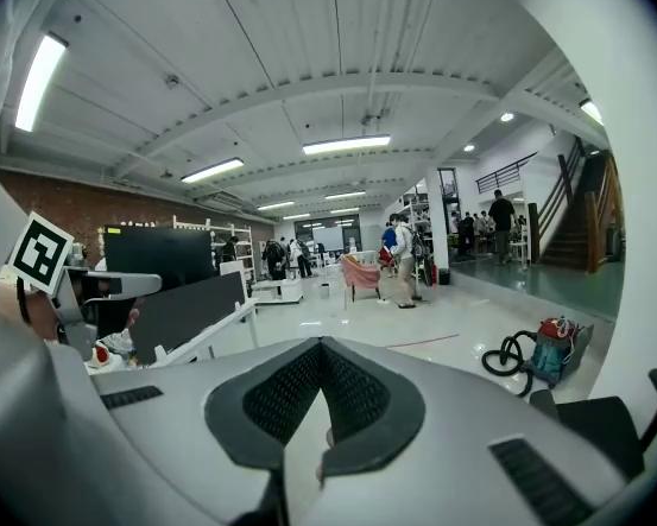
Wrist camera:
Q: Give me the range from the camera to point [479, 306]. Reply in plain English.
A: Roughly 7.3 feet.
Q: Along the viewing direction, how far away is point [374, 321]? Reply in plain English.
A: Roughly 8.1 feet.
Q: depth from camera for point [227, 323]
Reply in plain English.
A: Around 3.1 feet.
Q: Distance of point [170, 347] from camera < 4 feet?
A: yes
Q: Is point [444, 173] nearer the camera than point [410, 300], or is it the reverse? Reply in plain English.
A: Point [410, 300] is closest.
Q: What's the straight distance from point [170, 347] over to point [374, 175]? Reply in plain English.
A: Somewhere around 16.9 feet.
